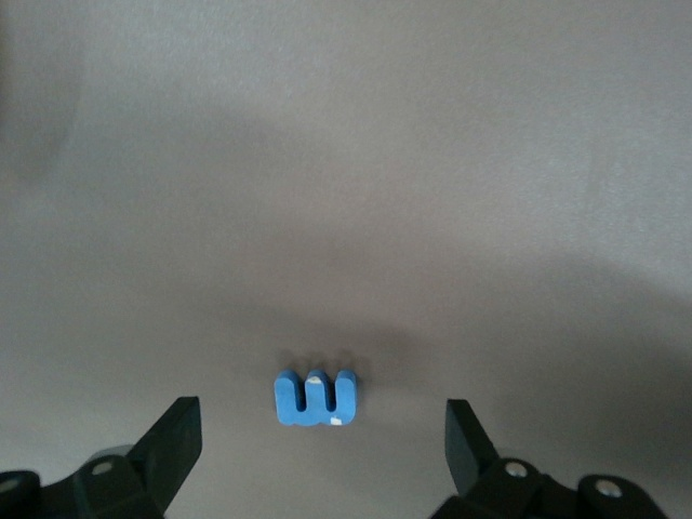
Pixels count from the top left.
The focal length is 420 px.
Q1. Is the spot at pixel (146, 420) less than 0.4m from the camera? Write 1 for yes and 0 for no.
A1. 1

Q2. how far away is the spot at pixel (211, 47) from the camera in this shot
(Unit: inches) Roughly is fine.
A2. around 7in

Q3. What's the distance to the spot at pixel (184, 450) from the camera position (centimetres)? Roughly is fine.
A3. around 14cm

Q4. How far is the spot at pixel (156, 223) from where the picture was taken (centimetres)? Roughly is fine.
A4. around 18cm

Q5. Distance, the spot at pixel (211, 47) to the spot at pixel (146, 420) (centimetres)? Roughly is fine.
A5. around 18cm

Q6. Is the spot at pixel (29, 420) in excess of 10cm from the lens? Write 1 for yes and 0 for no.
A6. 1

